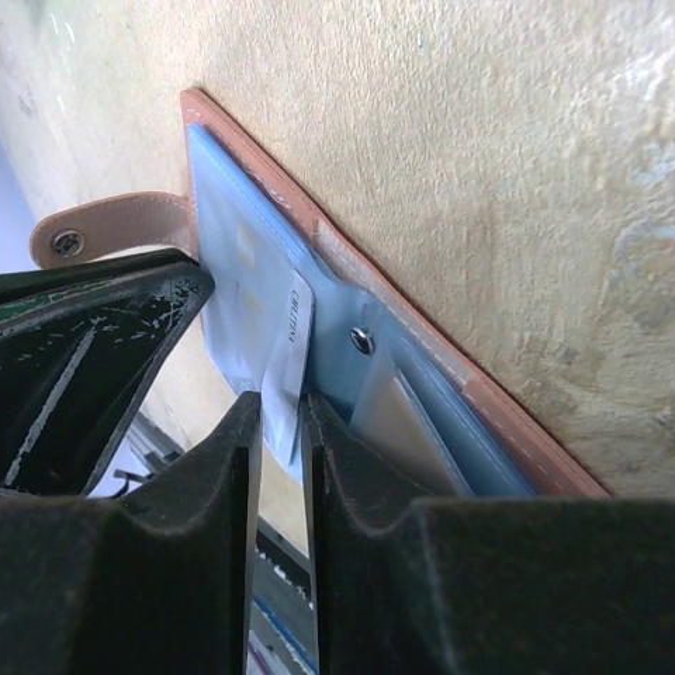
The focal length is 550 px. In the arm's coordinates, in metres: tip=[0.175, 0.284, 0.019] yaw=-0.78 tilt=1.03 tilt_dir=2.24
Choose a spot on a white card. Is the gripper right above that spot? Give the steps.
White card: pixel (284, 373)
Going straight down, the gripper lands at: (286, 401)
Error right in the picture ≈ -0.001 m
Error up in the picture ≈ 0.011 m
Picture right, in the arm's axes = (cos(yaw), sin(yaw)) = (cos(-0.78), sin(-0.78)) = (0.711, -0.703)
Picture up, in the arm's axes = (-sin(yaw), cos(yaw)) = (0.703, 0.711)
Move = error right * picture right + error up * picture up = -0.001 * (0.711, -0.703) + 0.011 * (0.703, 0.711) = (0.007, 0.009) m
Goal = tip + move = (0.175, 0.284) + (0.007, 0.009) = (0.182, 0.293) m
Distance to move = sqrt(0.007^2 + 0.009^2) = 0.011 m
Lined up (within 0.02 m)? 0.011 < 0.02, so yes
